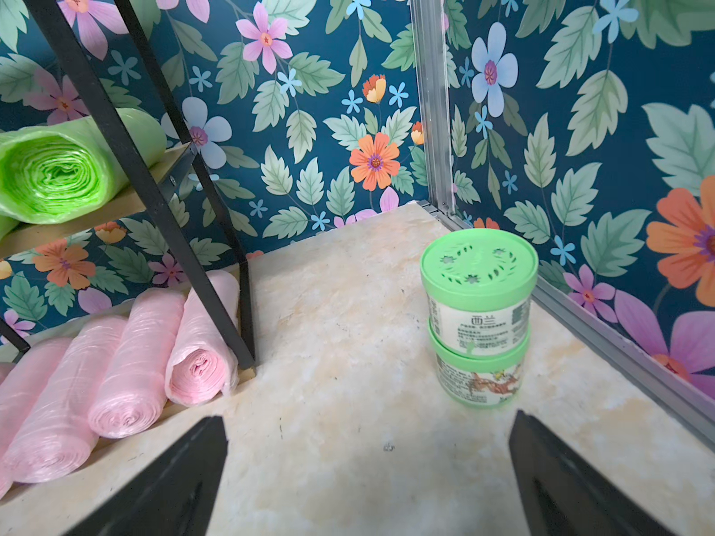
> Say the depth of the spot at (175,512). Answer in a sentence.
The camera is separated from the spot at (175,512) by 74mm.
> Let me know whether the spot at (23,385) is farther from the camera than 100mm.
Yes
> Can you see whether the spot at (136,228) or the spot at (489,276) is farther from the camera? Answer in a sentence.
Between the spot at (136,228) and the spot at (489,276), the object deeper in the scene is the spot at (136,228).
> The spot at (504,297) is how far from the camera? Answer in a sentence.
The camera's distance to the spot at (504,297) comes out to 166mm.
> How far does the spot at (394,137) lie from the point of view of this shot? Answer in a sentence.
The distance from the camera to the spot at (394,137) is 499mm.
